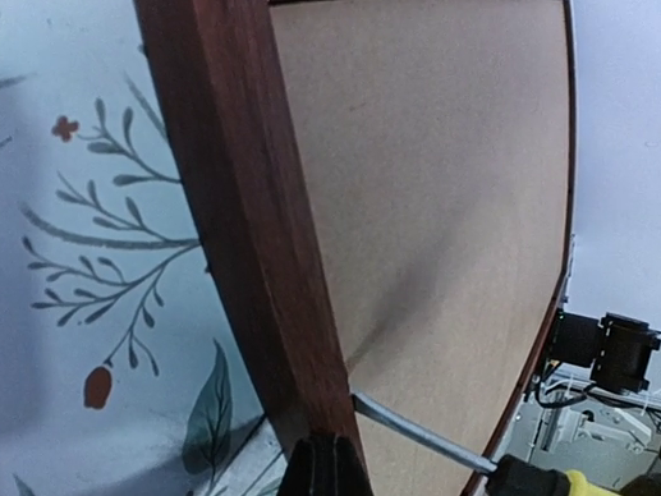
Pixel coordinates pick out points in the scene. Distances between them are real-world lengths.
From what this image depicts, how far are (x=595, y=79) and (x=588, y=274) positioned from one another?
31.9 cm

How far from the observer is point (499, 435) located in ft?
1.03

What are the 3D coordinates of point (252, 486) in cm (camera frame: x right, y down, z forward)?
(-2.0, 6.4, 10.3)

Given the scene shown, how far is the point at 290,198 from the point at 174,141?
0.89 inches

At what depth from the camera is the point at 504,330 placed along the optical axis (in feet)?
0.84

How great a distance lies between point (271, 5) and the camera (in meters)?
0.07

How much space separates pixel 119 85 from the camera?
61 millimetres

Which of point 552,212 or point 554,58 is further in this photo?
point 552,212

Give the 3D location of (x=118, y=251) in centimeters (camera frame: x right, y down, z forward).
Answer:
(-3.5, 0.1, 6.6)

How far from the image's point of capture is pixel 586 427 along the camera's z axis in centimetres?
114.8

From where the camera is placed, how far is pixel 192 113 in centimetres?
6.5

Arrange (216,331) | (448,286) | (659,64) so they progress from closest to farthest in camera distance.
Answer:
(216,331) < (448,286) < (659,64)

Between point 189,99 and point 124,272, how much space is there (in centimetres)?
3.1

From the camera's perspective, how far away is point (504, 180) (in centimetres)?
20.2

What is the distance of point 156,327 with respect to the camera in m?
0.07

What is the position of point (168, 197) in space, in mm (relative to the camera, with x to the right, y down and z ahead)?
(-28, -9, 73)

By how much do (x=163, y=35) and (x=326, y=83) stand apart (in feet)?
0.12

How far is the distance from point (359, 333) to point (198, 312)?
0.05 m

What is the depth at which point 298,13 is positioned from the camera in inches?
3.00

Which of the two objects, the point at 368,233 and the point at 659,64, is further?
the point at 659,64

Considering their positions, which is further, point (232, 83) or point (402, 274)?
point (402, 274)

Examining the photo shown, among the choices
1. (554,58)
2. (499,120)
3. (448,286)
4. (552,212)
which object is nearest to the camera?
(448,286)

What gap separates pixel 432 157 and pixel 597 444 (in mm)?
1488
